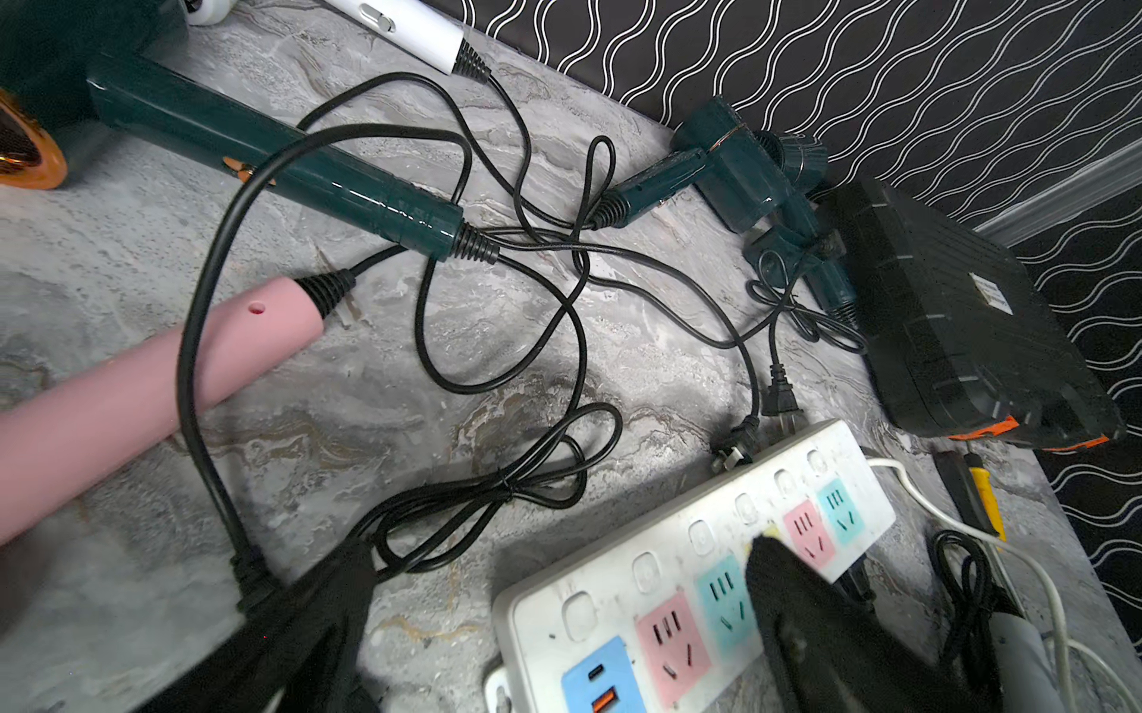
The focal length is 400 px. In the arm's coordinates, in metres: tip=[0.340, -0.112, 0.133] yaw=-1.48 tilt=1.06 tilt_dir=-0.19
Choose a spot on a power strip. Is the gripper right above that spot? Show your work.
Power strip: at (628, 632)
Where the gripper would land: (450, 573)
Error right in the image ≈ 0.079 m
Error up in the image ≈ -0.022 m
Image right, in the arm's axes = (cos(yaw), sin(yaw)) = (cos(-1.48), sin(-1.48)) = (0.091, -0.996)
Image up, in the arm's axes = (-sin(yaw), cos(yaw)) = (0.996, 0.091)
Move = error right × image right + error up × image up = 0.079 × (0.091, -0.996) + (-0.022) × (0.996, 0.091) = (-0.015, -0.081) m
New position = tip + move = (0.340, -0.112) + (-0.015, -0.081) = (0.325, -0.193) m
Length of the move = √((-0.015)² + (-0.081)²) = 0.082 m
Lined up (within 0.02 m)? 0.082 ≥ 0.02, so no
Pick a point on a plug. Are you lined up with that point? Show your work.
Plug: at (735, 451)
Where the gripper would land: (450, 573)
Error right in the image ≈ 0.176 m
Error up in the image ≈ 0.067 m
Image right, in the arm's axes = (cos(yaw), sin(yaw)) = (cos(-1.48), sin(-1.48)) = (0.091, -0.996)
Image up, in the arm's axes = (-sin(yaw), cos(yaw)) = (0.996, 0.091)
Move = error right × image right + error up × image up = 0.176 × (0.091, -0.996) + 0.067 × (0.996, 0.091) = (0.083, -0.169) m
New position = tip + move = (0.340, -0.112) + (0.083, -0.169) = (0.423, -0.281) m
Length of the move = √(0.083² + (-0.169)²) = 0.188 m
Lined up (within 0.02 m)? 0.188 ≥ 0.02, so no
